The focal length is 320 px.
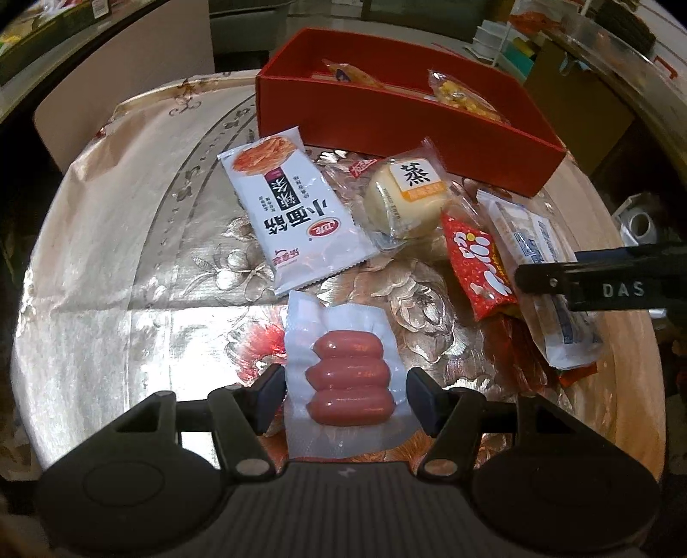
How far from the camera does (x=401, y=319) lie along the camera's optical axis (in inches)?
8.05

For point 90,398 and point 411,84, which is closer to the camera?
point 90,398

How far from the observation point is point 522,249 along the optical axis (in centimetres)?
18.1

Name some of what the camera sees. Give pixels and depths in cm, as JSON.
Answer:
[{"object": "sausage pack", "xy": [349, 378], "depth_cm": 14.1}, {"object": "table", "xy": [129, 258], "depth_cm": 19.6}]

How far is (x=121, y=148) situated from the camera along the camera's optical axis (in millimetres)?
234

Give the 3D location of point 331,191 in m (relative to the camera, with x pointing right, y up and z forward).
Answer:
(-0.010, 0.075, 0.216)

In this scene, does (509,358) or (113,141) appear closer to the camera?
(509,358)

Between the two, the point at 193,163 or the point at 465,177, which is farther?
the point at 465,177

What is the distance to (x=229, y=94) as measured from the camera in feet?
0.98

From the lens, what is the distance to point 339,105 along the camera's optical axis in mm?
223

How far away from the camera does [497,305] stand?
18.7 cm

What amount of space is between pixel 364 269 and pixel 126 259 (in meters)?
0.18

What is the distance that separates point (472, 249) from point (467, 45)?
176.9 centimetres

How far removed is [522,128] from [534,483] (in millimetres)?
369

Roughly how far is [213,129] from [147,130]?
80mm

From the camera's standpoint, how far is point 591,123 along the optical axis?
0.49m

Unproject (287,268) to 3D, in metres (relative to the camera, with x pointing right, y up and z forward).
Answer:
(-0.036, 0.018, 0.194)

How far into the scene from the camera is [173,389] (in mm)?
167
